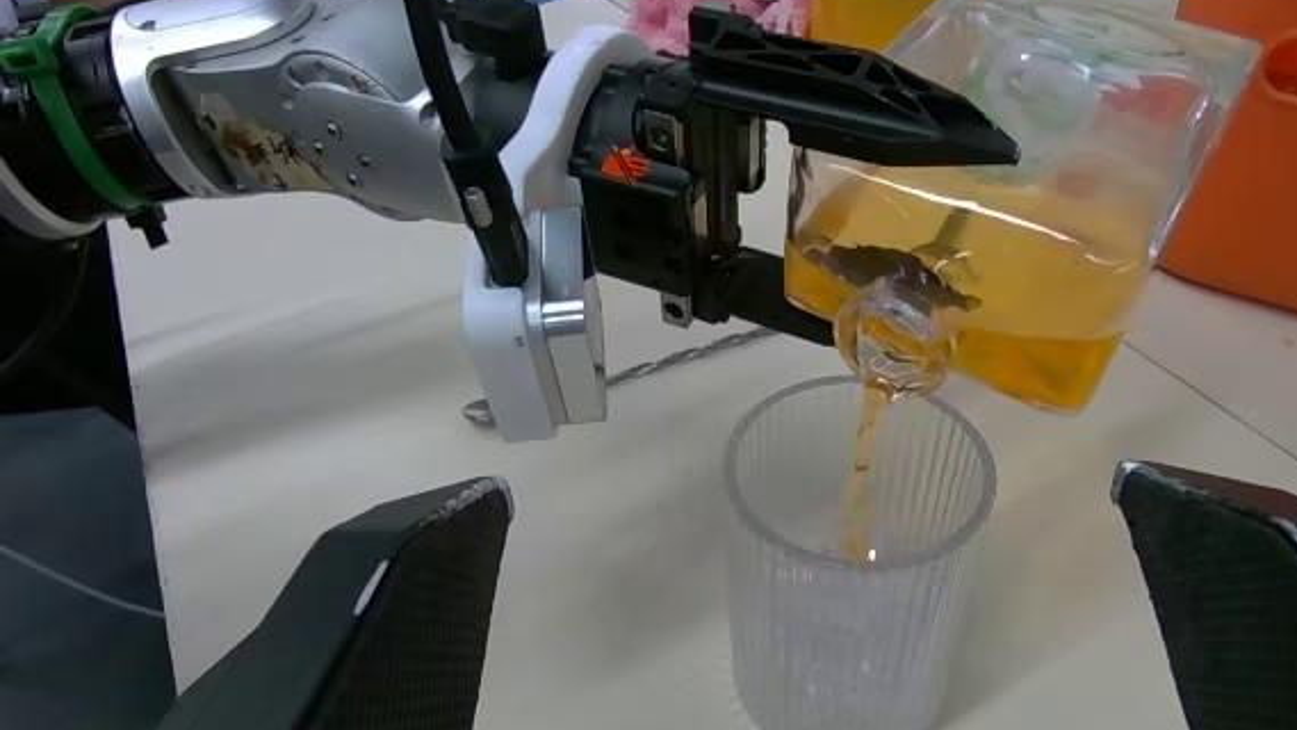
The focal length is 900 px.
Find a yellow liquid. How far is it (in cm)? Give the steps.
Pixel: (1045, 268)
Edges: (828, 197), (1121, 322)
Size in the image = √((1121 − 828)² + (322 − 197)²) = 319 px
True size ≈ 7.4 cm
Distance from the camera = focal length × true size ÷ size in the image = 900 × 7.4 ÷ 319 = 20.9 cm
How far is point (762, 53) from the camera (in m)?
0.210
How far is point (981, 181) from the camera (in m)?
0.204
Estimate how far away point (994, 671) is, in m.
0.284
